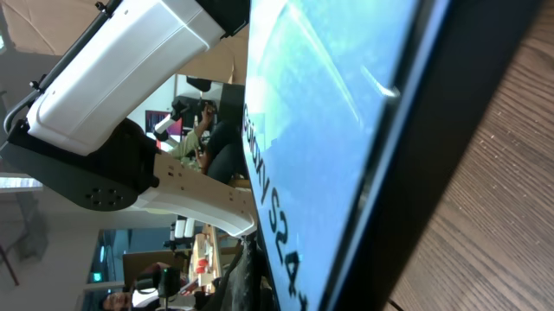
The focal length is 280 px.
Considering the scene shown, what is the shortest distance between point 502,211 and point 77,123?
0.39m

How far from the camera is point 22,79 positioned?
2.96 meters

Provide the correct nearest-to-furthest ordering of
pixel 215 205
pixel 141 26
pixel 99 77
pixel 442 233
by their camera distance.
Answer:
pixel 141 26
pixel 99 77
pixel 442 233
pixel 215 205

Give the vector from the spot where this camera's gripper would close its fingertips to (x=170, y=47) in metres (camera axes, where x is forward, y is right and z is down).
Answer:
(0.106, -0.074, -0.112)

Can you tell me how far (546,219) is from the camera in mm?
228

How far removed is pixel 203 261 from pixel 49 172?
1.62 m

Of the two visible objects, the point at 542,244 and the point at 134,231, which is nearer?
the point at 542,244

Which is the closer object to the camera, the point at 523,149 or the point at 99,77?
the point at 99,77

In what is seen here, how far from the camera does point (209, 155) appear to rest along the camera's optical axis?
74.33 inches

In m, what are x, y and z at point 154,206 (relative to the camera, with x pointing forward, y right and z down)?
(0.322, -0.138, 0.060)

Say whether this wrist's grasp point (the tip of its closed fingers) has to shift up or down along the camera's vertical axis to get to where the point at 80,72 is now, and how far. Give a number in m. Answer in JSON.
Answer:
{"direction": "up", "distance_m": 0.097}

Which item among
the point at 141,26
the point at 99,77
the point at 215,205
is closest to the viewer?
the point at 141,26

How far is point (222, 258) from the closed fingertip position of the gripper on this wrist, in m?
1.58

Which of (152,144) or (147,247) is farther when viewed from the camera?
(147,247)

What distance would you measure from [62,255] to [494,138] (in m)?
4.49

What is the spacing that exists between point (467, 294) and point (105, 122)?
1.262 ft

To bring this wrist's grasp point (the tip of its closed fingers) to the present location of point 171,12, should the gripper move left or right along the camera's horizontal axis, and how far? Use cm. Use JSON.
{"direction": "left", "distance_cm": 6.7}

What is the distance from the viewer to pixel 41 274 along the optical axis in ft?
10.90

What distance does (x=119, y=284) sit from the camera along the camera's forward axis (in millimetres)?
3480

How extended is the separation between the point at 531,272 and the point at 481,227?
4.9 cm

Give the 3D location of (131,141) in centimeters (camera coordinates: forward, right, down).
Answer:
(30.0, -15.4, -1.4)

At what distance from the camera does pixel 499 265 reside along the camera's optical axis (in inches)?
10.11

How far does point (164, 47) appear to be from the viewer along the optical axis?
0.20m

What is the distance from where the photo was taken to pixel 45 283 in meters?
3.29

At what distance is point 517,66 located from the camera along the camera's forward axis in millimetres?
254

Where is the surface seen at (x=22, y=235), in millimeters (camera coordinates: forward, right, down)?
(3345, -3037, 981)

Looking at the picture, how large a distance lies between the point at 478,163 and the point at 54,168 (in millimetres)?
405
